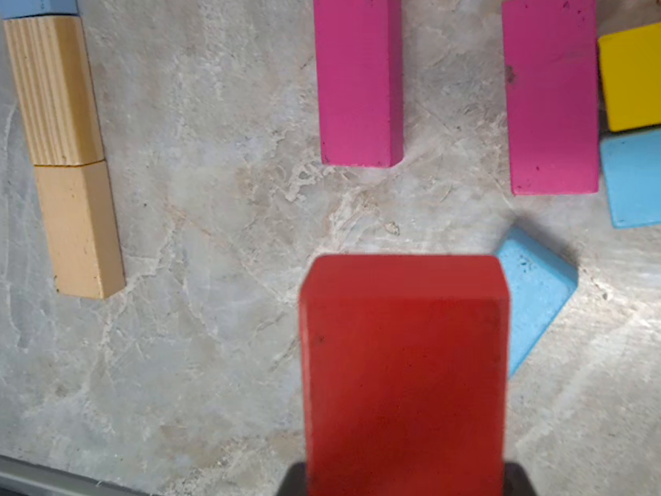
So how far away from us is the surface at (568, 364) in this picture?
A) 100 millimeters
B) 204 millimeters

B

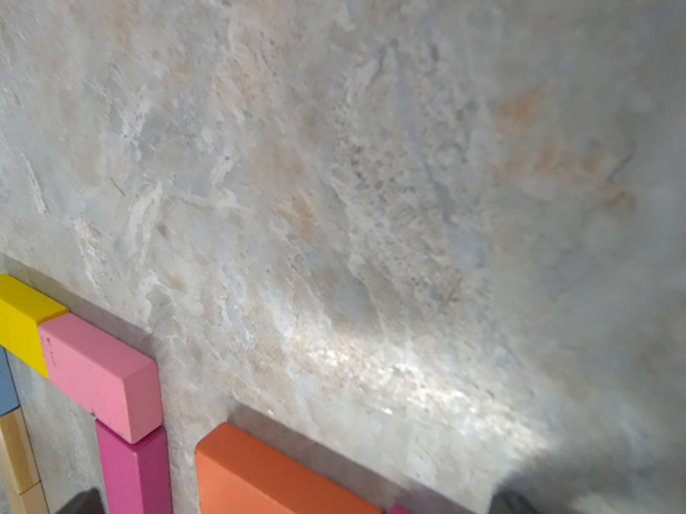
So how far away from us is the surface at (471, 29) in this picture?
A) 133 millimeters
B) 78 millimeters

B

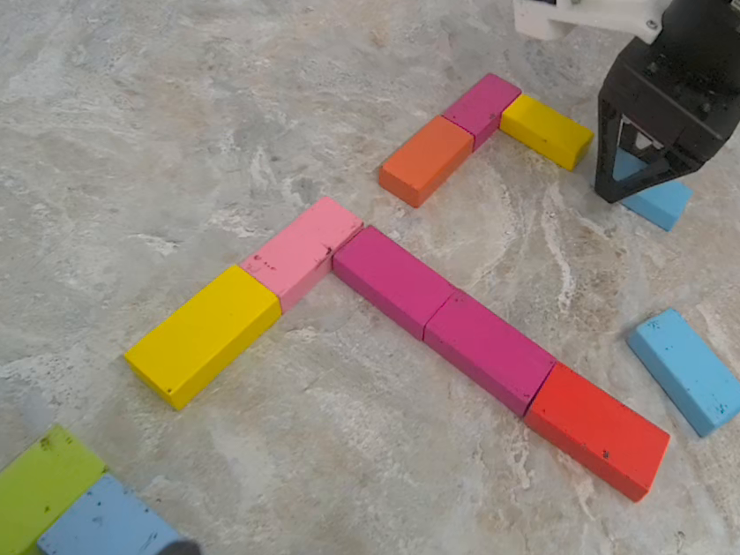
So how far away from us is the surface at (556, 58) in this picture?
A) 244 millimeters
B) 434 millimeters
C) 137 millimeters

B

